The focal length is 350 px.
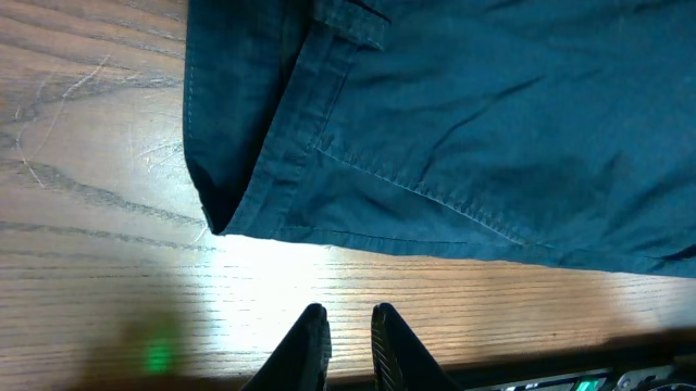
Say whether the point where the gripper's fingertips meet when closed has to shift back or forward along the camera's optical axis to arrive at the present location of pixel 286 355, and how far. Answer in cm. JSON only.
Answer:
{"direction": "back", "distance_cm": 3.0}

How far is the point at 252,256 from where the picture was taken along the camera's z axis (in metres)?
0.200

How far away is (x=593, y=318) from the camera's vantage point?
328 millimetres

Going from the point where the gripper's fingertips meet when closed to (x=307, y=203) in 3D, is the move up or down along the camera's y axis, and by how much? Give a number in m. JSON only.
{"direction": "up", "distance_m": 0.030}

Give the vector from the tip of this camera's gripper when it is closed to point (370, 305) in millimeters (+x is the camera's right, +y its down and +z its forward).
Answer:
(14, 41, 146)

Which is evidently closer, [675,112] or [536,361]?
[675,112]

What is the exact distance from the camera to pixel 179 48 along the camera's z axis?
15.0cm

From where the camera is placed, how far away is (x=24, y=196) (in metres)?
0.156

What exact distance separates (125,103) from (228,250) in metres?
0.087

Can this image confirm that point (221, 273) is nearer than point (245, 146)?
No

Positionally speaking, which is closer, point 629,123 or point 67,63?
point 67,63

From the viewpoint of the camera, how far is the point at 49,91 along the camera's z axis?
14.3 centimetres

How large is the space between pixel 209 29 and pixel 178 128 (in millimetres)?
46

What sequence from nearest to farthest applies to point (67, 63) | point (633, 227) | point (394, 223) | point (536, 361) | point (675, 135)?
point (67, 63) < point (394, 223) < point (675, 135) < point (633, 227) < point (536, 361)

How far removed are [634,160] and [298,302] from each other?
251mm

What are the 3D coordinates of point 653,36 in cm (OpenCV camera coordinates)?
(17.6, -9.4, 20.4)

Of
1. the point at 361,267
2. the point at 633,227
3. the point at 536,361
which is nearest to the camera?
the point at 361,267

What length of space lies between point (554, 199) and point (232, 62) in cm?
20.4

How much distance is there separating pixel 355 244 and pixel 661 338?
1.330 feet

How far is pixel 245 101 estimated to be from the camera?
0.531ft

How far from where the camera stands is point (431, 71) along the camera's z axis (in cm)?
17.4

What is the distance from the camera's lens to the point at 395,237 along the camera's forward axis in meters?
0.202

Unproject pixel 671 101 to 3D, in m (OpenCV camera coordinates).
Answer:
(0.212, -0.063, 0.232)

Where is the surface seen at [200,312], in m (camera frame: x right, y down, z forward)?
(-0.088, 0.068, 0.205)

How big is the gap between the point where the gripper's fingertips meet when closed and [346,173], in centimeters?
9.6

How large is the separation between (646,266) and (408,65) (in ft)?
0.966

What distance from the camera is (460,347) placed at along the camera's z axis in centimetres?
28.8
